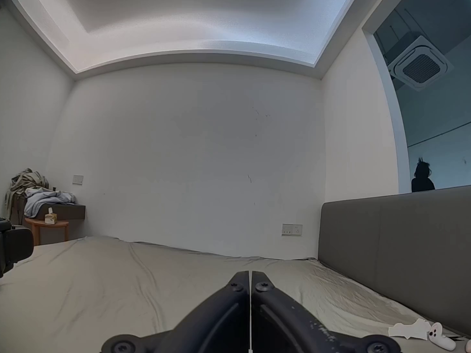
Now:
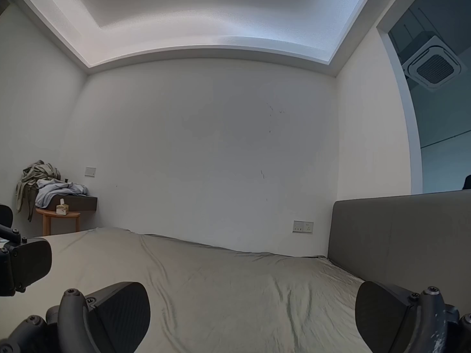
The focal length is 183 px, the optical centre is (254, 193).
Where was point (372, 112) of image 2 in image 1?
[358, 113]
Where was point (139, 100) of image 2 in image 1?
[125, 106]
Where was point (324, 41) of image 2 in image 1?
[309, 44]
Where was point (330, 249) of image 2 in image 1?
[320, 251]
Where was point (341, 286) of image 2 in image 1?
[332, 287]
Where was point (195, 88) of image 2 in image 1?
[181, 93]
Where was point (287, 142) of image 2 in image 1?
[273, 146]
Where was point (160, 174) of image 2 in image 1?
[147, 180]
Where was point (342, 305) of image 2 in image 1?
[334, 307]
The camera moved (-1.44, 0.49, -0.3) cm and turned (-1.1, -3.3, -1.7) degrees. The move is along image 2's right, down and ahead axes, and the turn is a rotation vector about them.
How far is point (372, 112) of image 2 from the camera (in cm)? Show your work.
Match in image 1: (358, 113)
Lens distortion: too large to triangulate
Depth ≈ 104.2 cm
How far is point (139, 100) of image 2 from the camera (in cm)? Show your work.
Match in image 1: (125, 106)
Lens distortion: too large to triangulate
Depth ≈ 149.6 cm
